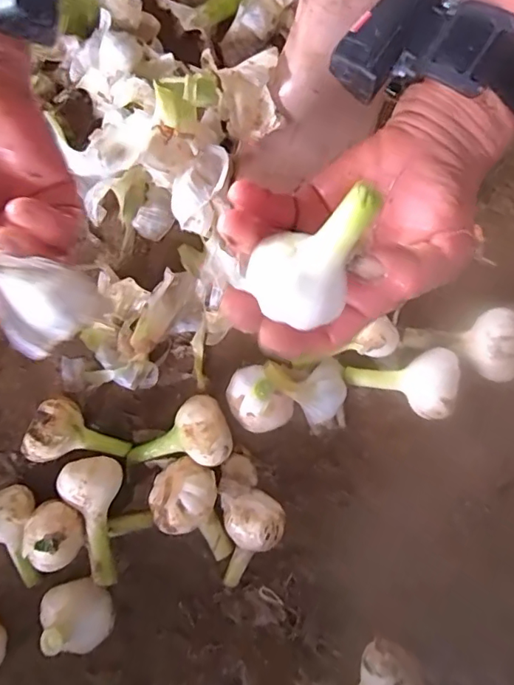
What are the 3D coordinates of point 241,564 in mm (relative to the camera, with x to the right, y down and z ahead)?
(-10, 153, 360)

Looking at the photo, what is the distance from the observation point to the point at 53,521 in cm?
33.6

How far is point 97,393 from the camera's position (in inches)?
15.34

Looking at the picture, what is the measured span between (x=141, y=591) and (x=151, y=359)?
164 mm

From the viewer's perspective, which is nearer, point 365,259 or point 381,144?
point 365,259

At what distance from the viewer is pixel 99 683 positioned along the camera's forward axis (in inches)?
13.95

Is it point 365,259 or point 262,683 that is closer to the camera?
point 365,259

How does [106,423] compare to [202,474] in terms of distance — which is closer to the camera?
[202,474]

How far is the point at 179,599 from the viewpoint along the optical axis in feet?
1.197

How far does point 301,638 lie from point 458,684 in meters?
0.110

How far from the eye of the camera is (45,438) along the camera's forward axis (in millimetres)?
346

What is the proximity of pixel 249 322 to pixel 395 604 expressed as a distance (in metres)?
0.250

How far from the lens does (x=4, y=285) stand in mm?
224

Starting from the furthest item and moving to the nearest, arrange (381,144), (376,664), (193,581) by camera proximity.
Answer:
(193,581), (376,664), (381,144)

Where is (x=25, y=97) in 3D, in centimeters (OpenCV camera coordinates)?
(-11.2, -11.8, 25.2)

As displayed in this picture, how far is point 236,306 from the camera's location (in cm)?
24.2

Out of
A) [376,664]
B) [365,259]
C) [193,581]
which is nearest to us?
[365,259]

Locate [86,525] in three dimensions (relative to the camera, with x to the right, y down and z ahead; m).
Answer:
(-0.114, 0.122, 0.348)

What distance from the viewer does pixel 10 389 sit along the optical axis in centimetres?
39.3

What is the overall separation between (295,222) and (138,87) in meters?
0.171

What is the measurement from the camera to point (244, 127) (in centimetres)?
37.7

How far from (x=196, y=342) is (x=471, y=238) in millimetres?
210

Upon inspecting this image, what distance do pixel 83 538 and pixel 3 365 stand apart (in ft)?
0.478
